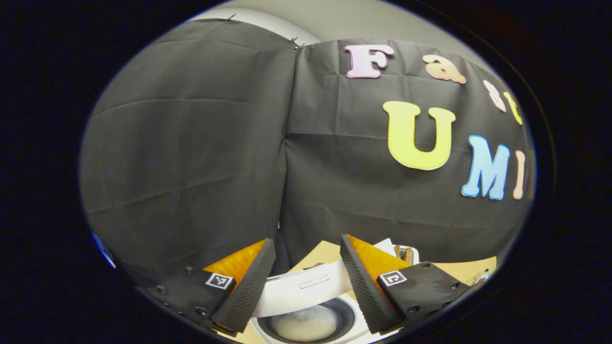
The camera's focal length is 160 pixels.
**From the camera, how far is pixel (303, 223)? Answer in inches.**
32.8 inches

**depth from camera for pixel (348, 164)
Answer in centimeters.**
67.8 centimeters

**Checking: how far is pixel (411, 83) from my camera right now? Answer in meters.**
0.456 meters

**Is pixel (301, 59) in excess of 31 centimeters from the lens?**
yes

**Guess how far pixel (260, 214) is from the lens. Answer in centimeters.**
78.4 centimeters

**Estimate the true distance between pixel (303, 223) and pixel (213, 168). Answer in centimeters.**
57.9 centimeters

